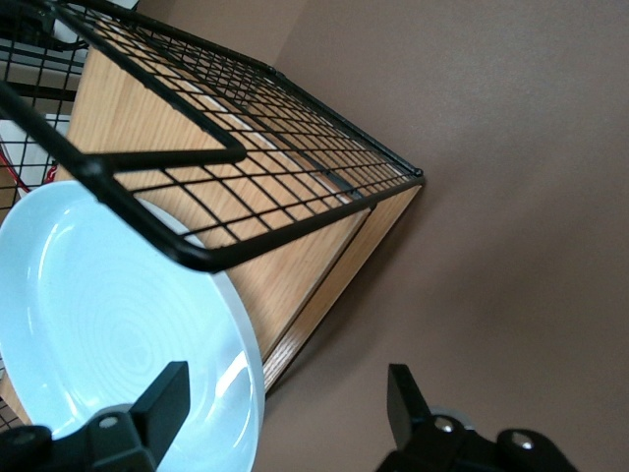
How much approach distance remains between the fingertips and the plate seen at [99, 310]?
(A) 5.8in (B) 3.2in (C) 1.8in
C
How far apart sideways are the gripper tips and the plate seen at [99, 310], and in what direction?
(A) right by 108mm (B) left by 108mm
B
